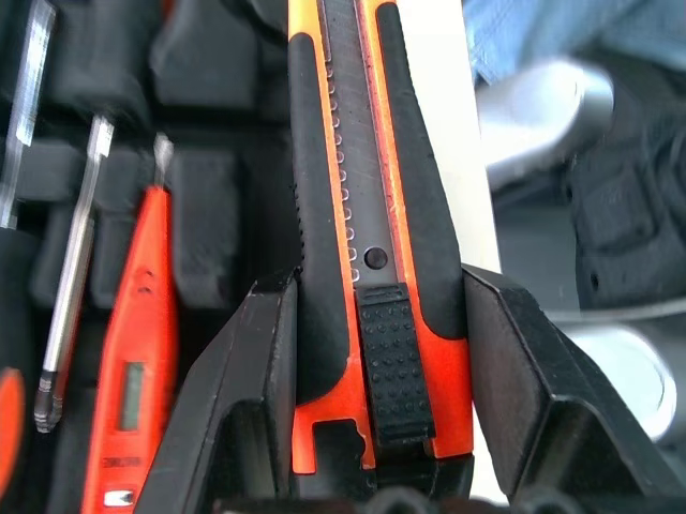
Input: Which one's further back, point 74,333 or point 656,297?
Output: point 656,297
Input: Work out how far the metal shaft at pixel 70,268 is from point 656,297. Give it in m. A rough figure will do.
Output: 0.34
Input: closest to cam between the knife at pixel 371,245 and the case at pixel 209,230?
Output: knife
Input: If I'm looking through this camera, how far away is the metal shaft at pixel 70,268 in m? A rough figure will do.
Output: 0.11
Input: How much farther from the viewer is point 601,237 than the orange tester at pixel 134,364 in m? A rough figure will do.
Output: 0.21
